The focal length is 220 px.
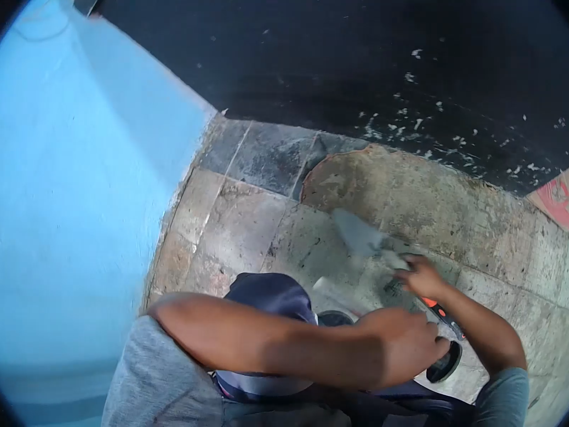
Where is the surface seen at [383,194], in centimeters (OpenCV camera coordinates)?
(30.5, -5.9, 63.3)

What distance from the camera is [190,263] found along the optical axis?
2.805ft

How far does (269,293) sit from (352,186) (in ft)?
1.592

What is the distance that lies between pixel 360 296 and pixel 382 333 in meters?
0.466

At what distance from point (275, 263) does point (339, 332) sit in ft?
1.805

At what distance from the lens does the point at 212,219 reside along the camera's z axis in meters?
0.855

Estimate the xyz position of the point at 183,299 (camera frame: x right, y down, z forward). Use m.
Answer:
(-0.121, 0.101, 0.226)

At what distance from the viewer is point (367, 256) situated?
60.9 centimetres

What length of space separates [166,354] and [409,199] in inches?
27.21

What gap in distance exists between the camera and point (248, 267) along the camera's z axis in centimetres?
74.9

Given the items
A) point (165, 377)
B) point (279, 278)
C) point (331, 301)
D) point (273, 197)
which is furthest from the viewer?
point (273, 197)

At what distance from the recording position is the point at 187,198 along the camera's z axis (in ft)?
3.078

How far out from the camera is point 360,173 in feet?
2.202

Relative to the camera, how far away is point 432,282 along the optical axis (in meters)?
0.354

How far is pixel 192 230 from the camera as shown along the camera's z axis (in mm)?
885

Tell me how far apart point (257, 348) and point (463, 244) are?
0.662 m

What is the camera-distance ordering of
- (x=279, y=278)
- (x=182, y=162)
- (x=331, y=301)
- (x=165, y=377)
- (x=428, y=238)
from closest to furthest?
(x=165, y=377), (x=331, y=301), (x=279, y=278), (x=428, y=238), (x=182, y=162)

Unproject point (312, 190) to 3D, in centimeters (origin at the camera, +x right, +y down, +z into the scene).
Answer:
(9.2, -7.5, 71.9)

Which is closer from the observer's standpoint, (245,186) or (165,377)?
(165,377)

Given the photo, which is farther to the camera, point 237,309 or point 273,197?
point 273,197

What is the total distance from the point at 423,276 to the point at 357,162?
430 millimetres

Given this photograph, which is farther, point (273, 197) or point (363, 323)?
point (273, 197)

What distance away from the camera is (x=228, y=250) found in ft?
2.602
